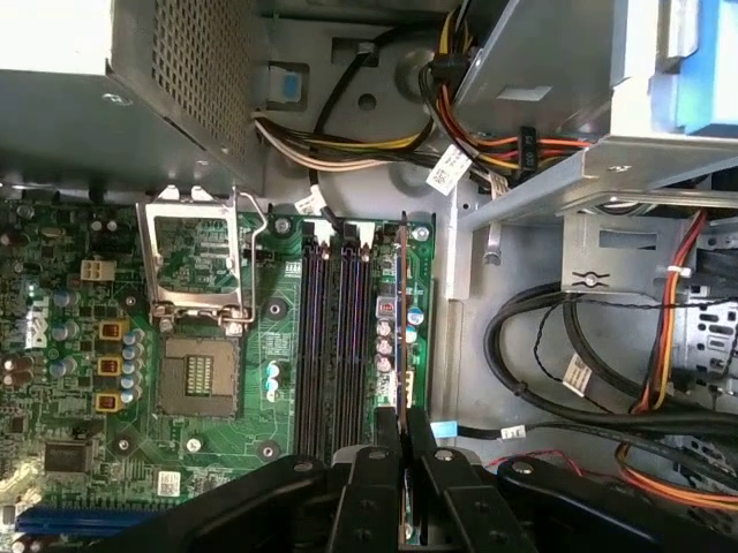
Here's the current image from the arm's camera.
1. The CPU socket at (198, 373) to the point at (512, 153), how far? Roughly is fine. Write numbers in words.
one hundred ninety-three millimetres
2. The point at (619, 438) to the point at (550, 218), how far? Roughly is fine. Write numbers in words.
one hundred twelve millimetres
3. The point at (10, 274) to the point at (104, 355), how far? Roughly is fine. Write numbers in words.
sixty-five millimetres
